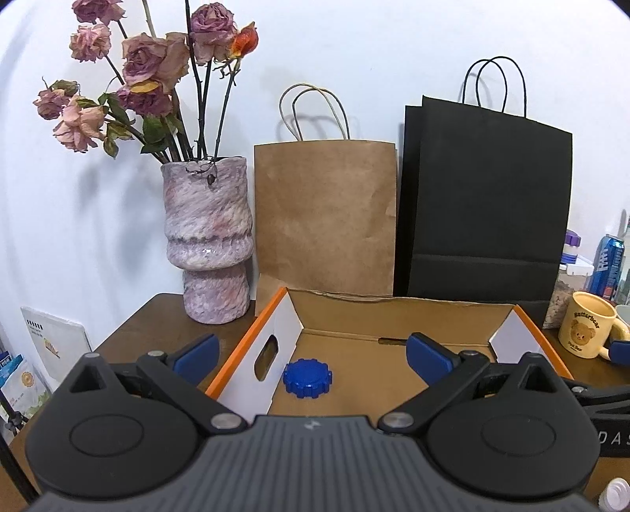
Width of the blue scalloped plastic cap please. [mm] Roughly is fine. about 54 mm
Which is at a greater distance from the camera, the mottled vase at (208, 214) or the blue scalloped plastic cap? the mottled vase
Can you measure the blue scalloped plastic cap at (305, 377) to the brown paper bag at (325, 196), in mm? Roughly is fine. about 240 mm
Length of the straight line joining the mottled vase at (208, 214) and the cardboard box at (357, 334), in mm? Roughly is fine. about 260 mm
